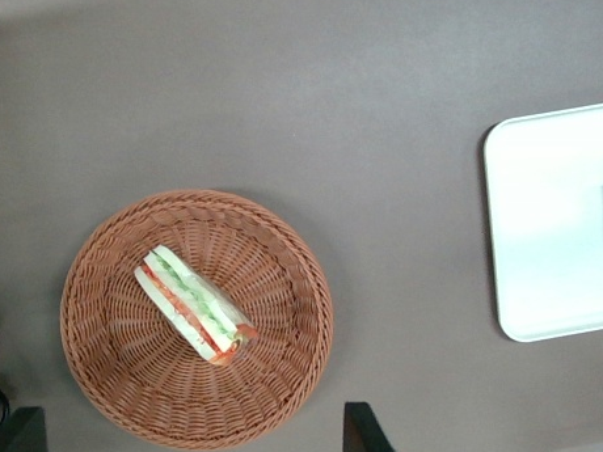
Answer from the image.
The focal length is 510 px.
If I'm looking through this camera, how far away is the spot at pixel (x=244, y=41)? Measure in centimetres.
roughly 55.7 cm

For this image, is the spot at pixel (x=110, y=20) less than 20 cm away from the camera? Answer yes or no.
no

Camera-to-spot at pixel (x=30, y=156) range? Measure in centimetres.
roughly 54.7 cm

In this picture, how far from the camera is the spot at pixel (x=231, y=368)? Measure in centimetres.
roughly 59.0 cm

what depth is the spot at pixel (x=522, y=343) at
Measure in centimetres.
roughly 63.9 cm

